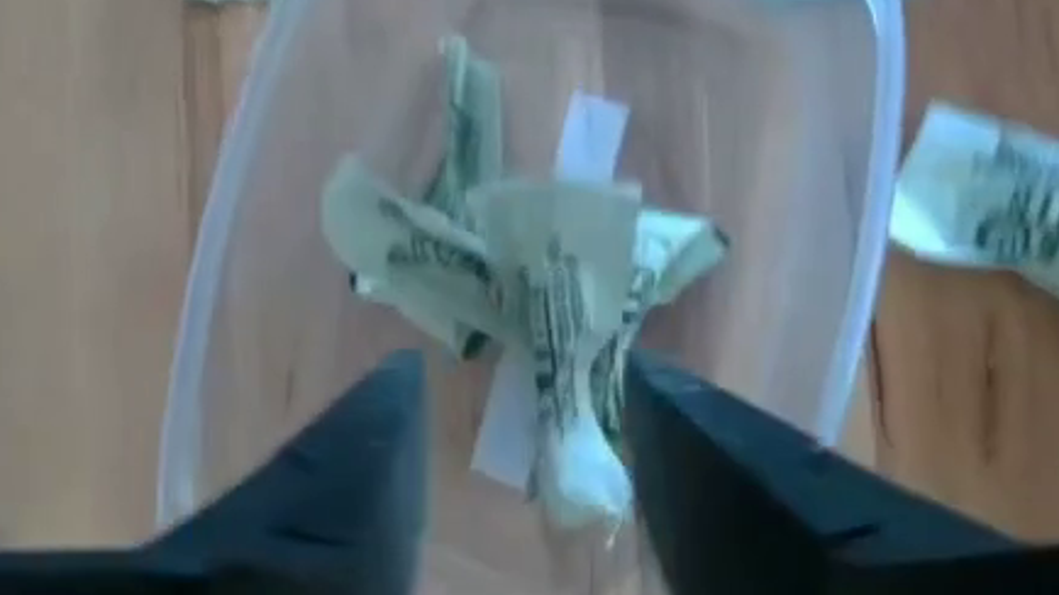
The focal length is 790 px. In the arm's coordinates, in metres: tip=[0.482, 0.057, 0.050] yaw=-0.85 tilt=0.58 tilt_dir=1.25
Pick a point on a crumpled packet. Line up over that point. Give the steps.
Crumpled packet: pixel (557, 401)
Where the gripper would land: (580, 371)
Offset right in the picture ≈ -0.005 m
Offset up in the picture ≈ -0.006 m
Picture right, in the arm's axes = (cos(yaw), sin(yaw)) = (cos(-0.85), sin(-0.85)) = (0.660, -0.751)
Picture up, in the arm's axes = (-sin(yaw), cos(yaw)) = (0.751, 0.660)
Move = offset right × picture right + offset up × picture up = -0.005 × (0.660, -0.751) + (-0.006) × (0.751, 0.660) = (-0.008, 0.000) m
Target = tip + move = (0.482, 0.057) + (-0.008, 0.000) = (0.474, 0.057) m
Distance to move = √((-0.008)² + 0.000²) = 0.008 m
Lined up before moving (within 0.02 m)? 0.008 < 0.02, so yes
